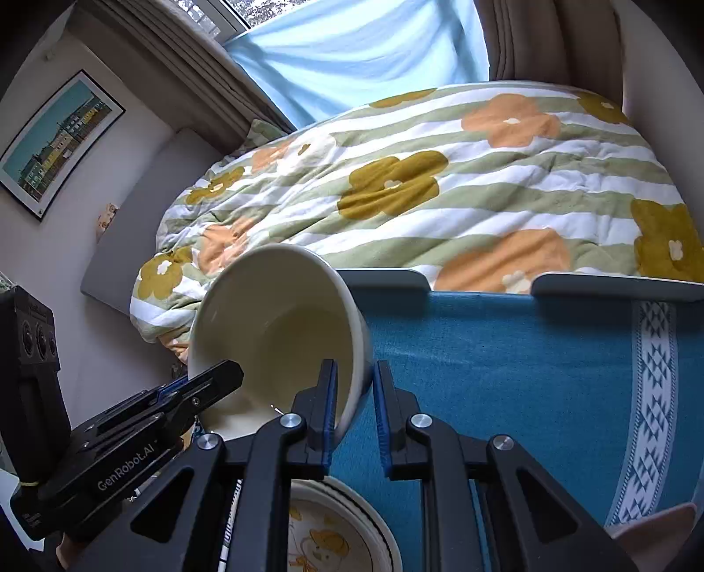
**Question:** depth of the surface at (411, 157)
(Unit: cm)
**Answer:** 61.9 cm from the camera.

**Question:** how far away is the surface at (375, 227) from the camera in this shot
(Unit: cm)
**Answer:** Around 57.9 cm.

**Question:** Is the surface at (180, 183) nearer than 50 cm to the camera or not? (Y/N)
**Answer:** N

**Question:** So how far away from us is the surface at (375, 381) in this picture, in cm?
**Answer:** Approximately 10.4 cm.

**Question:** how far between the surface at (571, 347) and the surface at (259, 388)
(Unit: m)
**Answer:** roughly 0.252 m

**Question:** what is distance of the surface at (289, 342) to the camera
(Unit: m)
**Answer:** Looks like 0.169 m.

